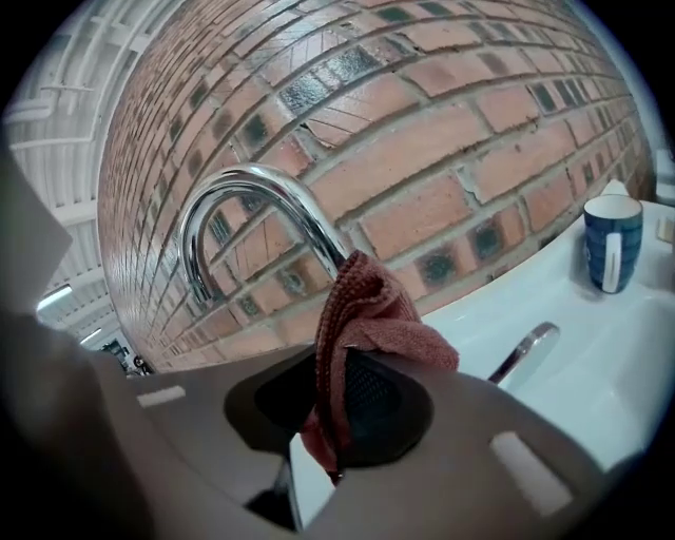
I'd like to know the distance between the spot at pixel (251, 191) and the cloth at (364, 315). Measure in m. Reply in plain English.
They're about 0.103 m apart.
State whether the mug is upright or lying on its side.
The mug is standing upright.
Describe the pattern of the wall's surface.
Bricks with pale mortar lines
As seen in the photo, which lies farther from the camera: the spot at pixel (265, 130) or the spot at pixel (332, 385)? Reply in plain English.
The spot at pixel (265, 130) is more distant.
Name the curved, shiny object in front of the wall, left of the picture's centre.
It is a chrome faucet with a curved spout.
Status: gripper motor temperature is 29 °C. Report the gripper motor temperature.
The gripper motor temperature is 29 °C.
